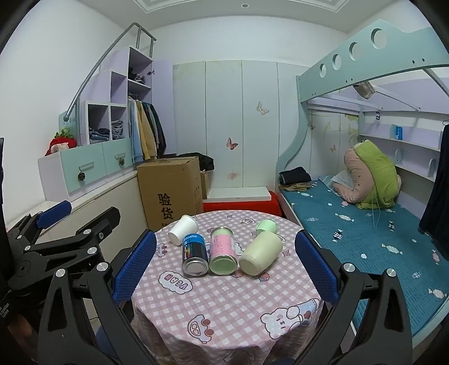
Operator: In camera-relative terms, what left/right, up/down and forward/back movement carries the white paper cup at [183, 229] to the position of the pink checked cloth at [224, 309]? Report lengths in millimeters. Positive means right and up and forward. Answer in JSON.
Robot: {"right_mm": 129, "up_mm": -113, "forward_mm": -232}
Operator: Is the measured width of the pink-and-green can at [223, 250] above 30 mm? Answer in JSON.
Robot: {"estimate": true}
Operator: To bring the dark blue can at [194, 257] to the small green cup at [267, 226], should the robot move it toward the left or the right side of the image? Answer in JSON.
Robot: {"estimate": "right"}
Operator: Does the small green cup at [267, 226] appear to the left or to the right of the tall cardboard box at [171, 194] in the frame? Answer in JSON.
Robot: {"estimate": "right"}
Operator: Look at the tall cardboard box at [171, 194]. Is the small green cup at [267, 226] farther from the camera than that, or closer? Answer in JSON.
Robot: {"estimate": "closer"}
